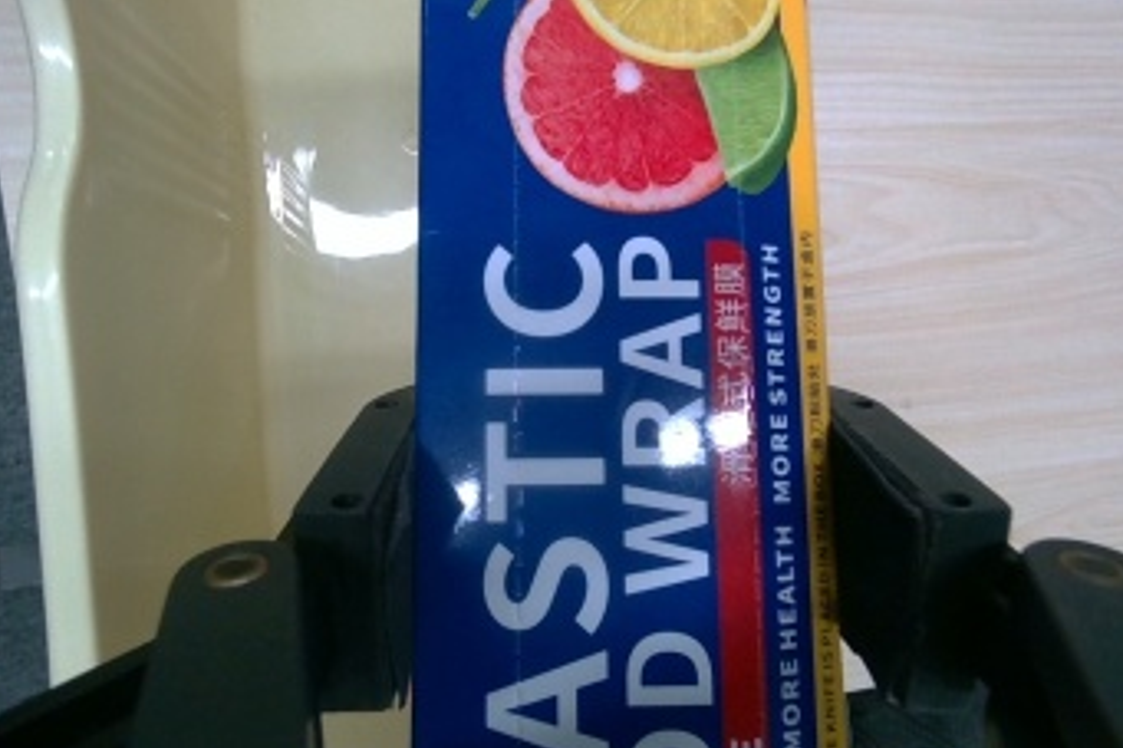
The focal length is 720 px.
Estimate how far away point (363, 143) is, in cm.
30.9
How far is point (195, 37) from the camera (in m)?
0.250
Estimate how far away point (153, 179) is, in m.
0.207
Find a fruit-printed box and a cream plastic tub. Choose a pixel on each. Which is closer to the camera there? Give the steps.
Fruit-printed box: pixel (630, 663), depth ≈ 8.3 cm
Cream plastic tub: pixel (219, 219), depth ≈ 26.7 cm
Depths: 8.3 < 26.7
Answer: fruit-printed box
